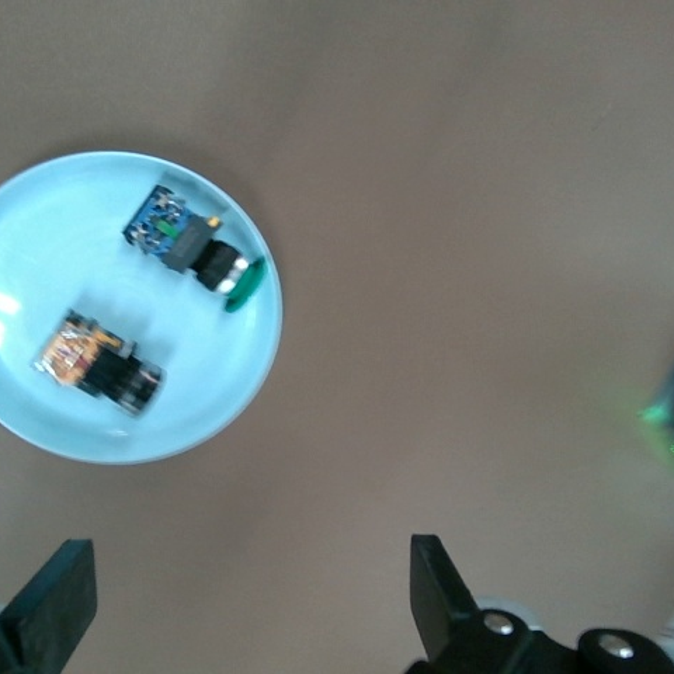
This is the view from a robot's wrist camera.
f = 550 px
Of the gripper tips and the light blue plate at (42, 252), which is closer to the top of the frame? the light blue plate at (42, 252)
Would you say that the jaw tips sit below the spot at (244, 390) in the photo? yes
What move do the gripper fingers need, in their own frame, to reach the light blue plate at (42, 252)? left 12.8 centimeters / up 10.1 centimeters / forward 14.7 centimeters
